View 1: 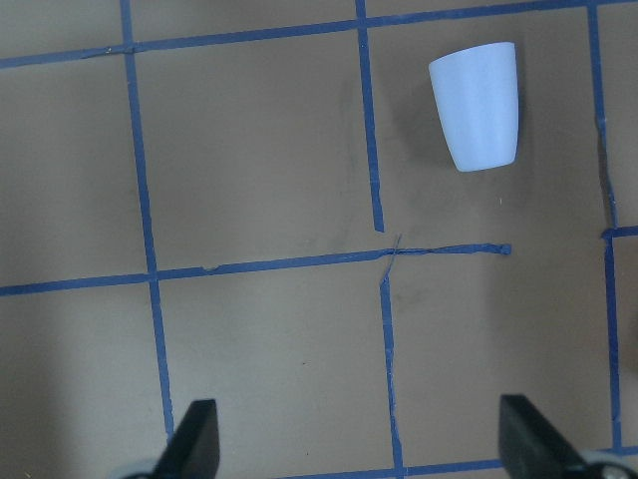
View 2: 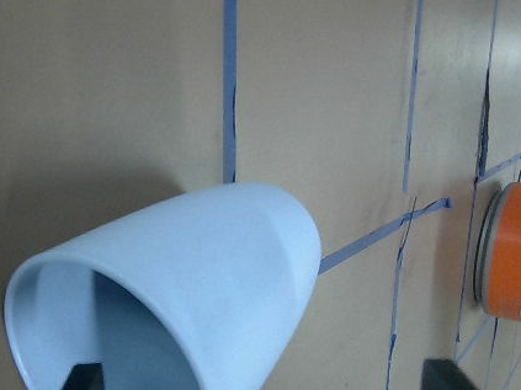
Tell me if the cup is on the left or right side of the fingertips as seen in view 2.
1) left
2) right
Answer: 1
